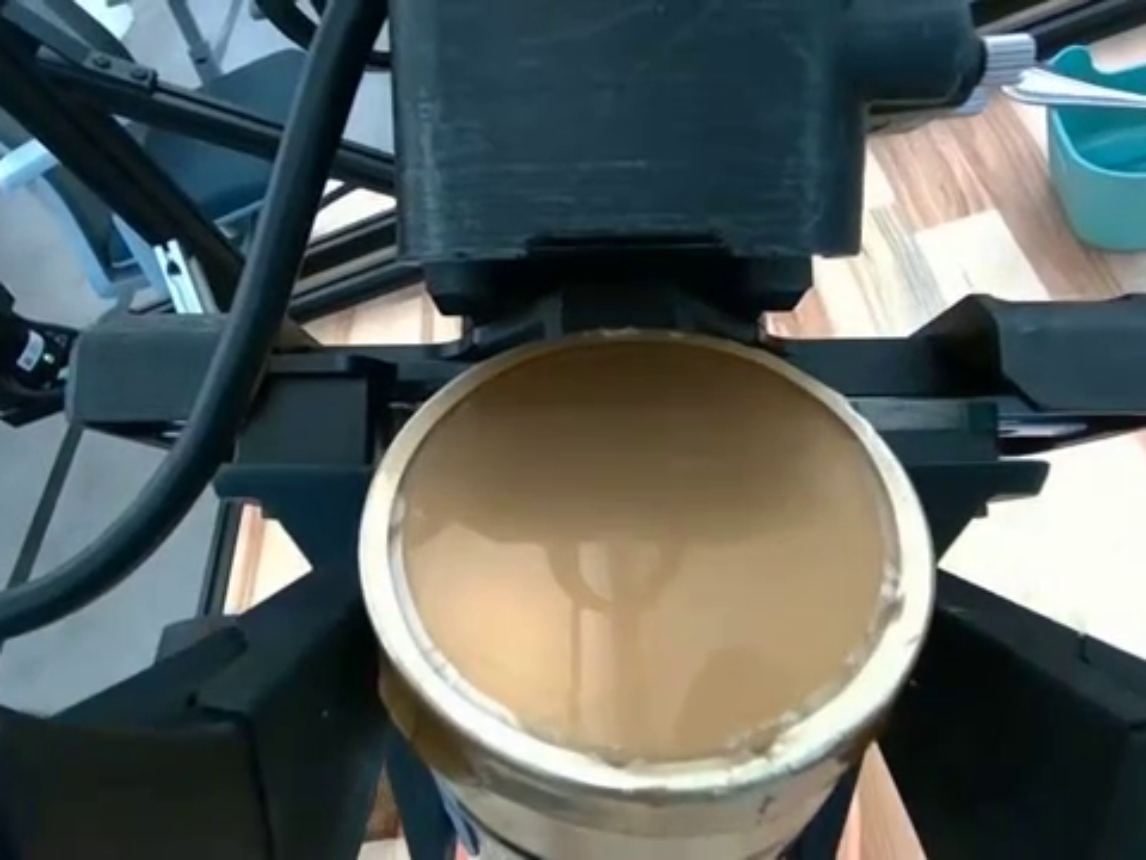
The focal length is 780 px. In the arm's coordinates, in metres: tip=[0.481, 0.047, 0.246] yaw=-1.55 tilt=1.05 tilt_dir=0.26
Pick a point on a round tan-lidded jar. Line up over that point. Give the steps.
Round tan-lidded jar: at (648, 553)
Spot straight below the gripper: (633, 565)
Error right in the picture: about 0.008 m
Error up in the picture: about -0.011 m
Picture right, in the arm's axes = (cos(yaw), sin(yaw)) = (cos(-1.55), sin(-1.55)) = (0.021, -1.000)
Picture up, in the arm's axes = (-sin(yaw), cos(yaw)) = (1.000, 0.021)
Move = error right * picture right + error up * picture up = 0.008 * (0.021, -1.000) + (-0.011) * (1.000, 0.021) = (-0.011, -0.008) m
New position = tip + move = (0.481, 0.047) + (-0.011, -0.008) = (0.470, 0.039) m
Length of the move = sqrt((-0.011)^2 + (-0.008)^2) = 0.014 m
Lined up before moving (within 0.02 m)? 0.014 < 0.02, so yes
